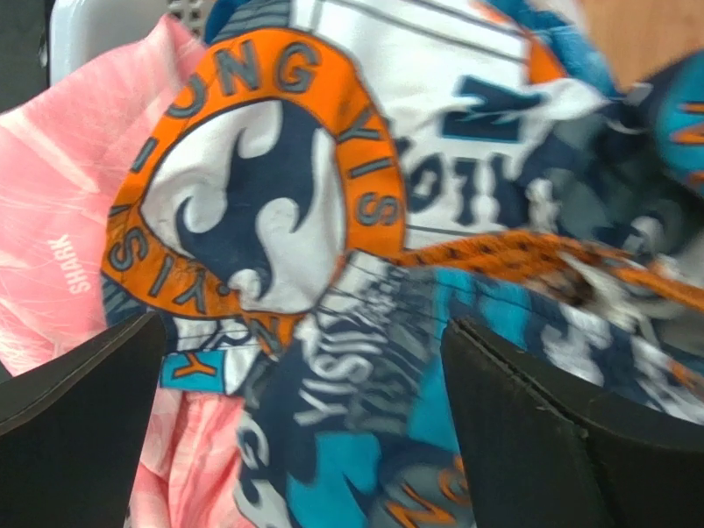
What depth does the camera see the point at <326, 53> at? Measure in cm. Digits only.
21.9
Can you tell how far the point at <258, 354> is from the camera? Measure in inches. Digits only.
9.1
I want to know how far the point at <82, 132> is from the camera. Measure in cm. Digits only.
21.5
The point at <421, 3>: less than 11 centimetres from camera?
No
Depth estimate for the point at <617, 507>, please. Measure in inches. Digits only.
2.7
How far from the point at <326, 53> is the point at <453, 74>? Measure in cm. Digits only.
5.2
